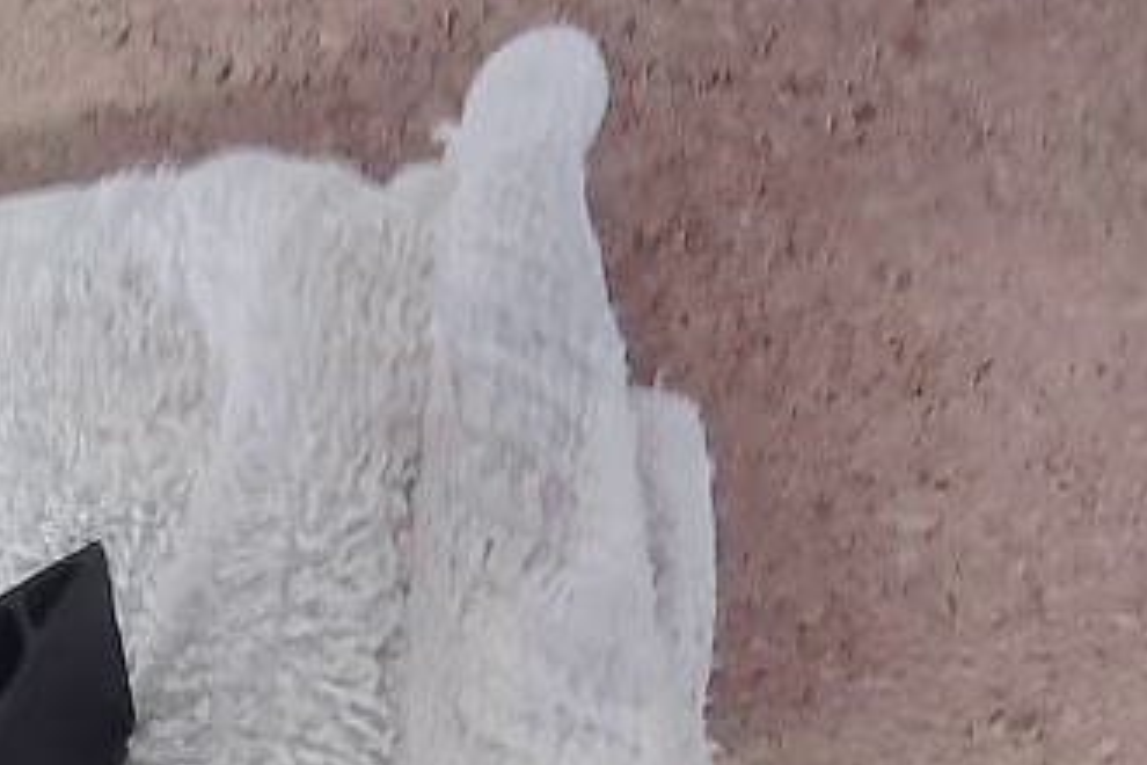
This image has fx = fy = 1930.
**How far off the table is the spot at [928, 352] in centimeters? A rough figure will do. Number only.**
0

